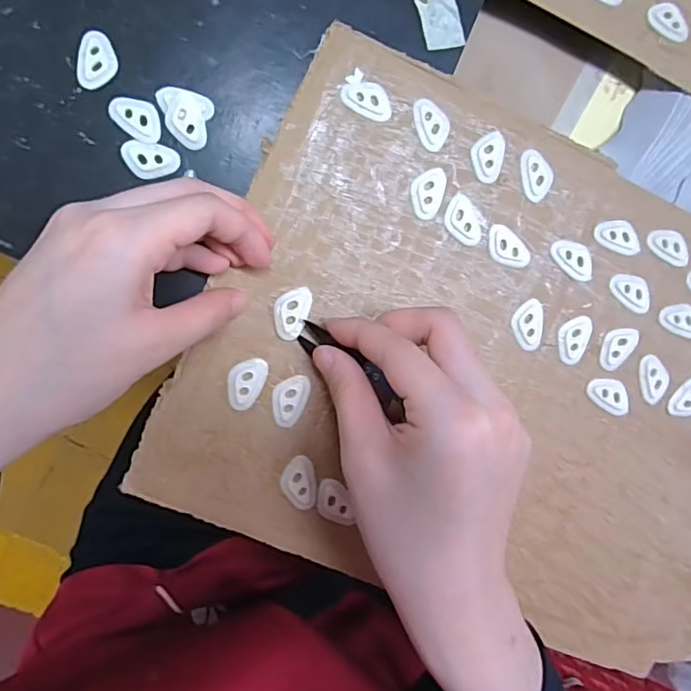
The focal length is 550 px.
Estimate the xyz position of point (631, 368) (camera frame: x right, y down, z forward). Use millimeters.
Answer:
(151, 11, 290)

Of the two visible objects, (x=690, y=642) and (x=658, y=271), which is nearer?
(x=658, y=271)

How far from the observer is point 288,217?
0.260 metres

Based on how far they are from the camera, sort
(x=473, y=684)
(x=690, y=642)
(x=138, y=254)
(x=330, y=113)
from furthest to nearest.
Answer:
(x=690, y=642) → (x=330, y=113) → (x=473, y=684) → (x=138, y=254)

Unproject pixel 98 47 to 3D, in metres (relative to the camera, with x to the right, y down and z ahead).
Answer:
(-0.114, -0.138, 0.240)

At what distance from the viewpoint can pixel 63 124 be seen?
243 mm

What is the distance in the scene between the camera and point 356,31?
254mm

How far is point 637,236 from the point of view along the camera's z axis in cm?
28.0

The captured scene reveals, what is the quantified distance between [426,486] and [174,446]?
0.403 feet

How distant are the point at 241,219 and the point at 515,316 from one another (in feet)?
0.475

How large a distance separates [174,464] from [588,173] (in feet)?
0.826

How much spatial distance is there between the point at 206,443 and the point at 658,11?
325mm

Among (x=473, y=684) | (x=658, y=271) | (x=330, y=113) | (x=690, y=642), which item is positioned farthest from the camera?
(x=690, y=642)

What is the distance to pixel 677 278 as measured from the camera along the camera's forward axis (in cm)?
28.9

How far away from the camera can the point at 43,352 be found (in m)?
0.185

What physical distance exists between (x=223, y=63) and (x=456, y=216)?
5.30 inches

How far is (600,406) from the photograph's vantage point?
0.950 feet

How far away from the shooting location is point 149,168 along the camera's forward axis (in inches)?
9.81

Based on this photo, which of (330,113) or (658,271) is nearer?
(330,113)

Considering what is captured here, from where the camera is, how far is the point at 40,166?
0.801 ft

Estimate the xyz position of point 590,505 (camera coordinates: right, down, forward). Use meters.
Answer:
(0.129, 0.083, 0.298)

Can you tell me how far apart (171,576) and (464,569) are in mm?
248

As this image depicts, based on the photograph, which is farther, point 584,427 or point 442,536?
point 584,427
